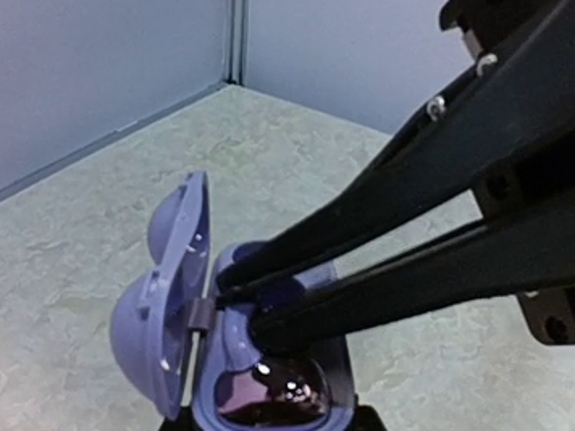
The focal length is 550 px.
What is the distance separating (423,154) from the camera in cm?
8.1

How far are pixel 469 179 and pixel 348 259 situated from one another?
0.524 metres

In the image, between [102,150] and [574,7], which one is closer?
[574,7]

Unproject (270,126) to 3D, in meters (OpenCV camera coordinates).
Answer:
(-0.027, -0.139, 0.854)

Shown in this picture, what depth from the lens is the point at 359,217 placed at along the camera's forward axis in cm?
8.3

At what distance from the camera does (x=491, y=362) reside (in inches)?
19.27

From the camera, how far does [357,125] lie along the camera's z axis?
0.886 metres

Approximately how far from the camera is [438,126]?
8.1 centimetres

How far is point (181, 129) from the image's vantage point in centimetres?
82.4

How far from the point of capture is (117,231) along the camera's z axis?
60.8 cm

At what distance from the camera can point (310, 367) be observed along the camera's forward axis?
88mm

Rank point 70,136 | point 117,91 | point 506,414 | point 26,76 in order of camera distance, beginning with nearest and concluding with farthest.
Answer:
point 506,414 < point 26,76 < point 70,136 < point 117,91

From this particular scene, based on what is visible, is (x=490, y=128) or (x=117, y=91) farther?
(x=117, y=91)

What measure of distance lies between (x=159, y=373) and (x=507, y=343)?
507 millimetres

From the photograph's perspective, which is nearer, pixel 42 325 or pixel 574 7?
pixel 574 7

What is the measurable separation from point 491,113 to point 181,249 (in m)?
0.056

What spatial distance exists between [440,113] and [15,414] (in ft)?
1.435

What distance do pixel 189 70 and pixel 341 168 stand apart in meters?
0.352

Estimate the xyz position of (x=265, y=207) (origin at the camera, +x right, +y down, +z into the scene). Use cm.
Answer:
(-2.7, -1.0, 67.1)

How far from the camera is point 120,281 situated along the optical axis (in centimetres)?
54.2

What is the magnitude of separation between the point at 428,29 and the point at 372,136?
193 millimetres

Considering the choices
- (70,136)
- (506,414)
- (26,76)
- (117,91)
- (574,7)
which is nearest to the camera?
(574,7)

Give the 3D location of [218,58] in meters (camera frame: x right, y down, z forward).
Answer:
(-0.128, -0.291, 0.989)
